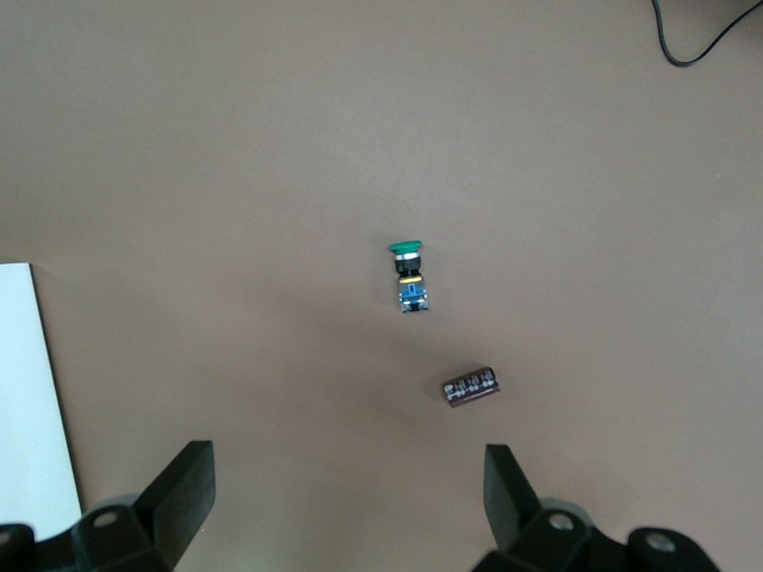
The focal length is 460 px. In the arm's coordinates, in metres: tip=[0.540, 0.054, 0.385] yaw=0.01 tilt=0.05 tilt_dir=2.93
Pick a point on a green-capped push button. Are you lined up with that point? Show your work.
Green-capped push button: pixel (408, 271)
Spot straight below the gripper: (389, 304)
Gap right in the image ≈ 0.022 m
Gap up in the image ≈ 0.041 m
Image right, in the arm's axes = (cos(yaw), sin(yaw)) = (cos(0.01), sin(0.01)) = (1.000, 0.010)
Image up, in the arm's axes = (-sin(yaw), cos(yaw)) = (-0.010, 1.000)
Move = gap right × image right + gap up × image up = 0.022 × (1.000, 0.010) + 0.041 × (-0.010, 1.000) = (0.022, 0.041) m
New position = tip + move = (0.540, 0.054) + (0.022, 0.041) = (0.562, 0.095) m
Length of the move = √(0.022² + 0.041²) = 0.047 m
Lined up (within 0.02 m)? 0.047 ≥ 0.02, so no
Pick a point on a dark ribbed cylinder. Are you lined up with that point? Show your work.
Dark ribbed cylinder: pixel (470, 389)
Spot straight below the gripper: (389, 304)
Gap right in the image ≈ 0.093 m
Gap up in the image ≈ -0.096 m
Image right, in the arm's axes = (cos(yaw), sin(yaw)) = (cos(0.01), sin(0.01)) = (1.000, 0.010)
Image up, in the arm's axes = (-sin(yaw), cos(yaw)) = (-0.010, 1.000)
Move = gap right × image right + gap up × image up = 0.093 × (1.000, 0.010) + (-0.096) × (-0.010, 1.000) = (0.094, -0.095) m
New position = tip + move = (0.540, 0.054) + (0.094, -0.095) = (0.634, -0.041) m
Length of the move = √(0.094² + (-0.095)²) = 0.134 m
Lined up (within 0.02 m)? 0.134 ≥ 0.02, so no
